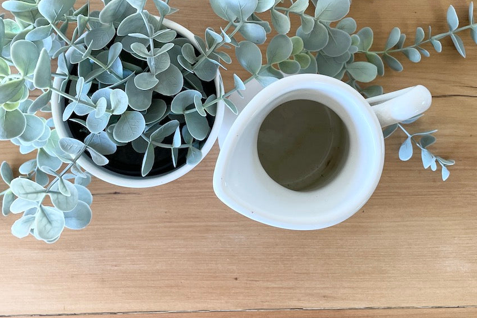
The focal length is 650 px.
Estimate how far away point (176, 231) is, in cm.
55.2
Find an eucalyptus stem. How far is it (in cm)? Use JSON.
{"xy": [462, 29], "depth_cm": 54.7}
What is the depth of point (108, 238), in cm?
55.2
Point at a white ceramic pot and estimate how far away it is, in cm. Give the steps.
Position in the image: (139, 179)
Edges: (77, 160), (224, 104)
Size in pixels = sqrt((224 - 77)^2 + (160 - 104)^2) = 157 px
Physical size: about 10.3 cm
Depth = focal length * physical size / size in pixels = 650 * 10.3 / 157 = 42.6 cm
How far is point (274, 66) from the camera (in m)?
0.433
